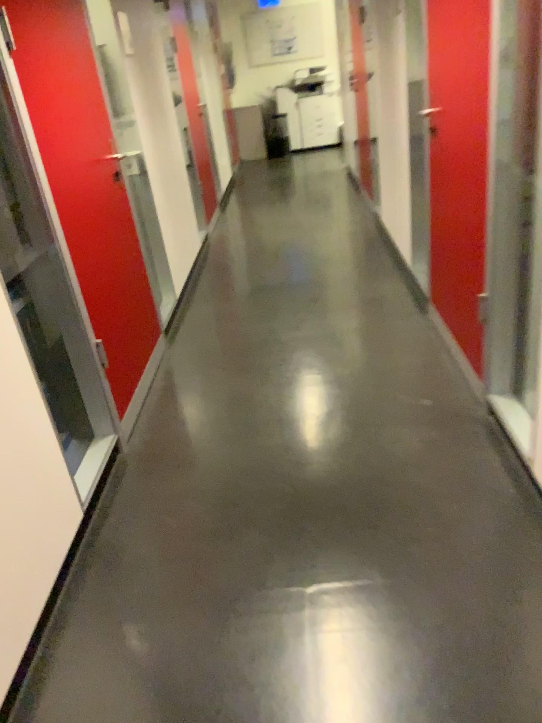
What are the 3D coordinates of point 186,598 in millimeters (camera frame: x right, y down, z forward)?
(-245, 719, 1747)

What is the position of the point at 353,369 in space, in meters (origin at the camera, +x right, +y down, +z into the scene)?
(0.40, 0.08, 2.84)

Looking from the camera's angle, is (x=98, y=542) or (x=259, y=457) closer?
(x=98, y=542)

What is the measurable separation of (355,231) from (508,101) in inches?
122

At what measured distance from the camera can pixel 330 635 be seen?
5.15 ft

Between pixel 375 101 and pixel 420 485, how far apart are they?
3542 millimetres

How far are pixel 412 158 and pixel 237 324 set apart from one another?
4.72ft

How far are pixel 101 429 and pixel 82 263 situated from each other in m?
0.66

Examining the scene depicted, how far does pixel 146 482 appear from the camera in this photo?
2.29m

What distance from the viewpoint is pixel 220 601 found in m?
1.72

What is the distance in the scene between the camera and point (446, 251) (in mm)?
2816

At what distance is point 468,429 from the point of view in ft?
7.55

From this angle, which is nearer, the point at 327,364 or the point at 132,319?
the point at 132,319

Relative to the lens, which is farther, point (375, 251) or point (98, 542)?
point (375, 251)

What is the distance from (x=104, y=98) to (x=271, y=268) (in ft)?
6.26

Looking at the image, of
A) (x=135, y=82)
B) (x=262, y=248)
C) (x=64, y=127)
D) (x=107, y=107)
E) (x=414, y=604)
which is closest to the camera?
(x=414, y=604)

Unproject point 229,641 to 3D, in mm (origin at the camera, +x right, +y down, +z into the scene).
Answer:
(-110, 771, 1598)

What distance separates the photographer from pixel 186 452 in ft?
7.98

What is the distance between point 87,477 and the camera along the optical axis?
2.10 meters

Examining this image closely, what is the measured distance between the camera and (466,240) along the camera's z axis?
249cm

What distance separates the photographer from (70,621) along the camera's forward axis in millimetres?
1729

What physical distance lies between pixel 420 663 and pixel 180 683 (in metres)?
0.60

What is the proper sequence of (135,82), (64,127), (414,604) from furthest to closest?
(135,82)
(64,127)
(414,604)
